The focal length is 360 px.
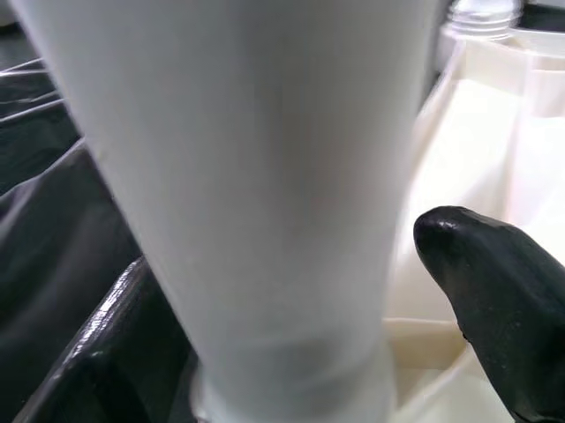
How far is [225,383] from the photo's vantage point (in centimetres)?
7.2

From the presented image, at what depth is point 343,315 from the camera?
0.220 feet

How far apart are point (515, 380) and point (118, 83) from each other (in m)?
0.083

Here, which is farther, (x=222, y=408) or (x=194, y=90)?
(x=222, y=408)

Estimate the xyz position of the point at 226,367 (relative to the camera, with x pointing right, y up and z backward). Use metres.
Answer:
(-0.011, -0.031, -0.070)

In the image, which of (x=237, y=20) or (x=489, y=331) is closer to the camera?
(x=237, y=20)

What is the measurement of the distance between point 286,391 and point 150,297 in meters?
0.032

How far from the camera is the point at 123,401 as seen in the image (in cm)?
6.1

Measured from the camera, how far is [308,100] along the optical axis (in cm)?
5.3

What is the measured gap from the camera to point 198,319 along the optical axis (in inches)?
2.62

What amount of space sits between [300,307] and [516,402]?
0.044m

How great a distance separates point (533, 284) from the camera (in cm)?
6.0

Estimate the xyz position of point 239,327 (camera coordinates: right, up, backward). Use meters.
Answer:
(-0.008, -0.021, -0.063)

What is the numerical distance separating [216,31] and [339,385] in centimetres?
6.8

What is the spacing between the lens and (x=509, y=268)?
0.064m

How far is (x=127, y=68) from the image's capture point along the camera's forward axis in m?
0.050

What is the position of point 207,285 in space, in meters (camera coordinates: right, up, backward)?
(-0.013, -0.013, -0.061)

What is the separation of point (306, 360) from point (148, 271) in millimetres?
34

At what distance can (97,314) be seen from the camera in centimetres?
6.3
